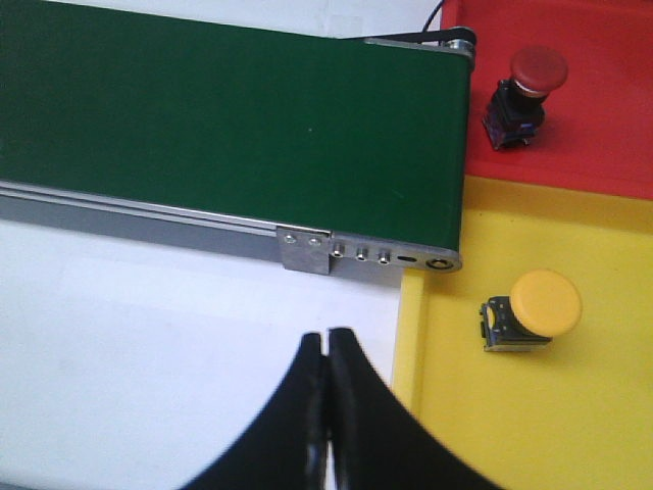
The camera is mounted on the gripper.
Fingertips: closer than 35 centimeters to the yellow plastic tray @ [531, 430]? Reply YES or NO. YES
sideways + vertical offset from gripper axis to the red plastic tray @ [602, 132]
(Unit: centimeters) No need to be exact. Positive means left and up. (-22, +0)
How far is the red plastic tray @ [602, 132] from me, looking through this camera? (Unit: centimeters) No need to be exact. 41
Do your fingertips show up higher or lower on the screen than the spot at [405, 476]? higher
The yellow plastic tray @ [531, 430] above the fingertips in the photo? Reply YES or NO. NO
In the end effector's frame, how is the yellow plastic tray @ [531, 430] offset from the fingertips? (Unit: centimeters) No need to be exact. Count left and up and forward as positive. (-13, -16, +16)
